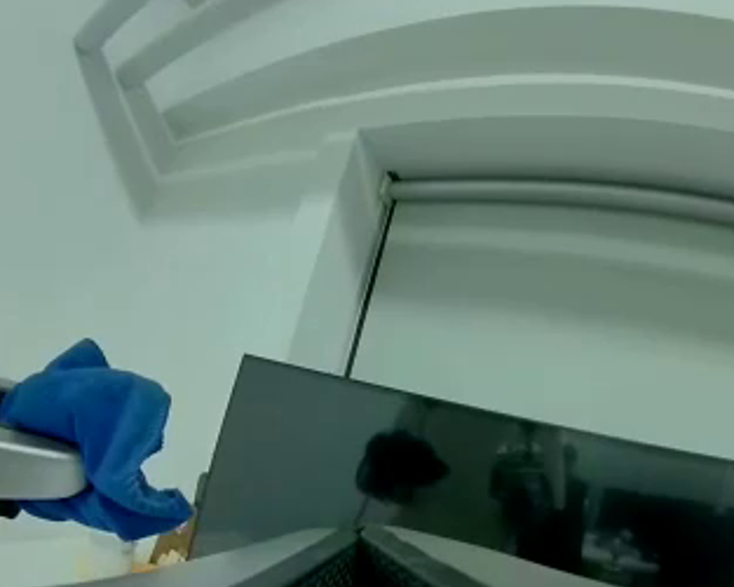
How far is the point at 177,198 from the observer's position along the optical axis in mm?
1133

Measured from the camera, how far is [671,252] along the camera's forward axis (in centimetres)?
64.1

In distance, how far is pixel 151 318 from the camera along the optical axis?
95.7cm

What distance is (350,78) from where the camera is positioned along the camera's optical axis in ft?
3.007

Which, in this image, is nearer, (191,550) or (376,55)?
(191,550)

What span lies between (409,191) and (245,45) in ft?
2.156

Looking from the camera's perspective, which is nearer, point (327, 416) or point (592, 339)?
point (327, 416)

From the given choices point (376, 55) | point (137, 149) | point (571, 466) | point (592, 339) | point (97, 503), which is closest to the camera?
point (97, 503)

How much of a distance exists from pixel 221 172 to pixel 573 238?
996 millimetres

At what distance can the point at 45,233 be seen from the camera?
0.861m

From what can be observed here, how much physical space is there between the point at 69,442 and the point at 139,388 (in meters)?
0.045

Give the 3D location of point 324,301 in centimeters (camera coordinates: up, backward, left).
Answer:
(-1.7, -77.3, 9.2)

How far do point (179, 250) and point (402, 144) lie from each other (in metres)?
0.704

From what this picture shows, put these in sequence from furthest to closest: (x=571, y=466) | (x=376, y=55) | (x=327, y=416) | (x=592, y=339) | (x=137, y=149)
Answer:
(x=137, y=149) → (x=376, y=55) → (x=592, y=339) → (x=327, y=416) → (x=571, y=466)

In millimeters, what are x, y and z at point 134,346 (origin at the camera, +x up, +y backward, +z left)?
(-140, -949, 703)

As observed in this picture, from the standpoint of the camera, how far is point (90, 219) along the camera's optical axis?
39.39 inches

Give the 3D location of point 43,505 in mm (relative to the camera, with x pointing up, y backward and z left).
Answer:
(-99, -118, 163)

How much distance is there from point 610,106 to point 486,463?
70.4 centimetres

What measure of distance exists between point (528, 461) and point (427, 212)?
738mm

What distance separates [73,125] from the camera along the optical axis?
921 mm

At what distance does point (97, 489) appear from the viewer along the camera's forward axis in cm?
12.1

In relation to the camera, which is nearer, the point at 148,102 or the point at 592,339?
the point at 592,339

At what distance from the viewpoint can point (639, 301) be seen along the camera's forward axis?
636 mm
